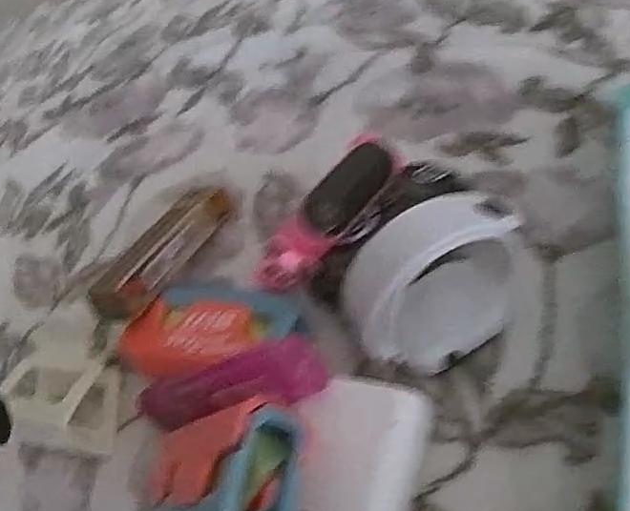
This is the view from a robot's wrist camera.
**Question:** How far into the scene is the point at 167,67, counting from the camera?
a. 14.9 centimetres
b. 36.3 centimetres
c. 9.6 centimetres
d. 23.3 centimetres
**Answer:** b. 36.3 centimetres

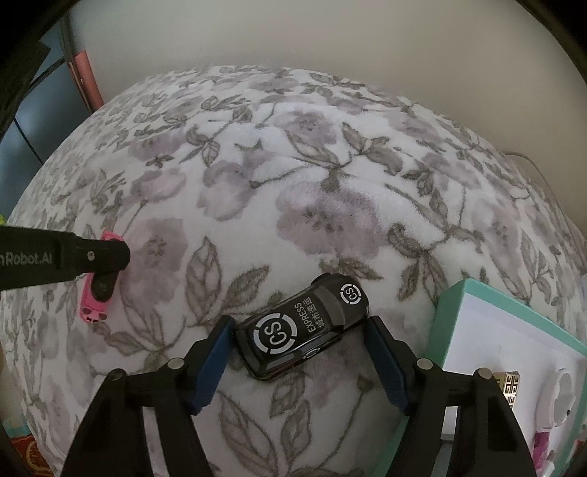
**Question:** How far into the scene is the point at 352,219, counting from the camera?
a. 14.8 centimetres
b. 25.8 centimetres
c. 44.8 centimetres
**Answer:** a. 14.8 centimetres

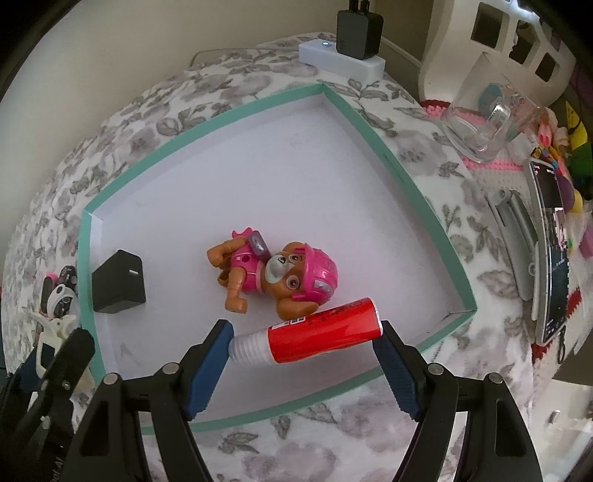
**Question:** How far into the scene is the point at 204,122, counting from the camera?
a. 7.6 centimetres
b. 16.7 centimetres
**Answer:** b. 16.7 centimetres

